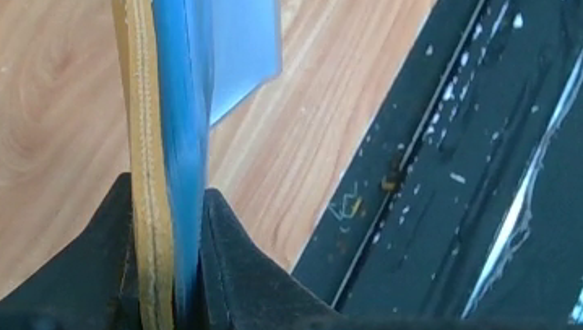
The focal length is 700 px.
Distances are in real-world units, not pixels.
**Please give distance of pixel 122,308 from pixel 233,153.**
31.8 centimeters

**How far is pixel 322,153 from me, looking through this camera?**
41.1 centimeters

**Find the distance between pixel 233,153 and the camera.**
40.1 centimeters

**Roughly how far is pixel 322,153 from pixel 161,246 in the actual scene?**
31.8 centimeters

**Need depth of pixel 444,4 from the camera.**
43.8 centimeters

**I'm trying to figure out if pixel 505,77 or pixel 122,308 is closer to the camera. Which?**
Pixel 122,308

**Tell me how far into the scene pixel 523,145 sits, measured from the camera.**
43.4 centimeters

